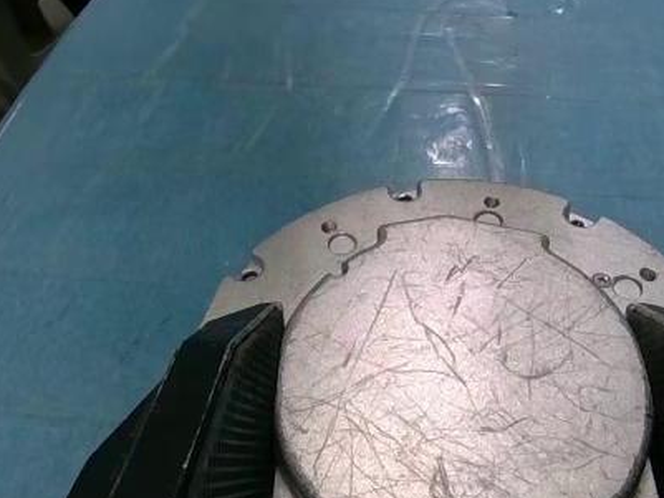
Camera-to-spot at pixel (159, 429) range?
around 7.0cm
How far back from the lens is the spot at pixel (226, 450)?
around 7.3cm
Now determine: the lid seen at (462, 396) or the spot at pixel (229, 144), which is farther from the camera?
the spot at pixel (229, 144)
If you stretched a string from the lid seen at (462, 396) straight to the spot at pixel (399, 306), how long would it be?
around 1.7cm
